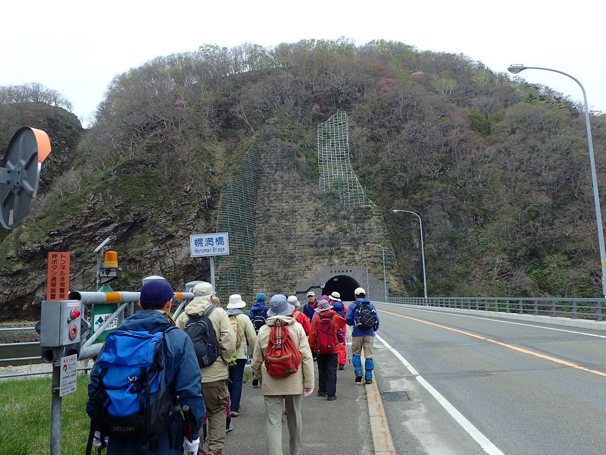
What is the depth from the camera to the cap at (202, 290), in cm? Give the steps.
Edge pixels: (193, 289), (212, 289)
Actual size parallel to the image plane: about 19.7 cm
Apparent size = 212 - 193 = 19 px
Focal length: about 520 px
Depth = focal length * actual size / apparent size = 520 * 19.7 / 19 = 539.2 cm
